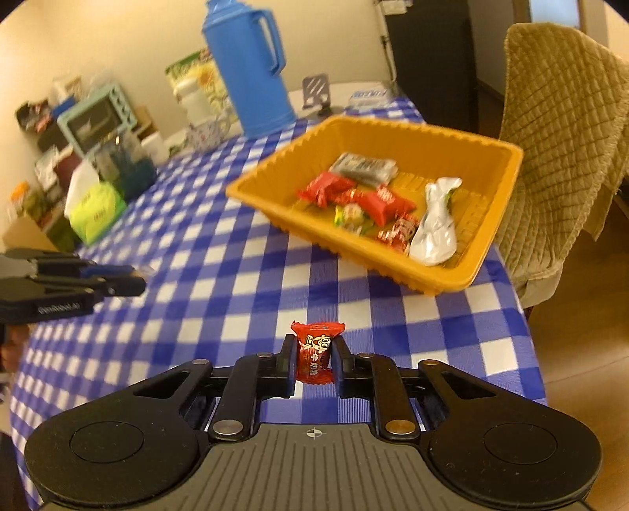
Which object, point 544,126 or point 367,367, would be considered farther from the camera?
point 544,126

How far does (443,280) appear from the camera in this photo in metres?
0.171

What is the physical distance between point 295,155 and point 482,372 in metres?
0.325

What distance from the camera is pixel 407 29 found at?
656 millimetres

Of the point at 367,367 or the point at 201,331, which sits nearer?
the point at 367,367

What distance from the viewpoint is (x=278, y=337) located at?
25.4 centimetres

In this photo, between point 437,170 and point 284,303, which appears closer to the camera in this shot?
point 284,303

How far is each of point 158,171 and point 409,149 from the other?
0.643 m

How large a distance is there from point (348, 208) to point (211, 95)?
688 mm

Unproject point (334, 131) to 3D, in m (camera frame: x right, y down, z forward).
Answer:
(0.030, -0.203, 0.390)

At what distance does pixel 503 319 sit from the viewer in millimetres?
203

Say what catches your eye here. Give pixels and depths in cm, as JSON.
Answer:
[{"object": "red candy", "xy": [317, 351], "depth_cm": 13.1}]

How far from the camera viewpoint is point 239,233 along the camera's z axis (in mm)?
371

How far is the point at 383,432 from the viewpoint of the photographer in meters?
0.056

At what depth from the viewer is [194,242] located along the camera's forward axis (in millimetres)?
389

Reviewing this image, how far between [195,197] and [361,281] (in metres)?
0.361

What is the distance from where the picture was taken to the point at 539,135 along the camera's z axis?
519 millimetres

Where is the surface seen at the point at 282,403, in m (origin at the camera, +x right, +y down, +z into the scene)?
(-0.025, 0.103, 0.214)
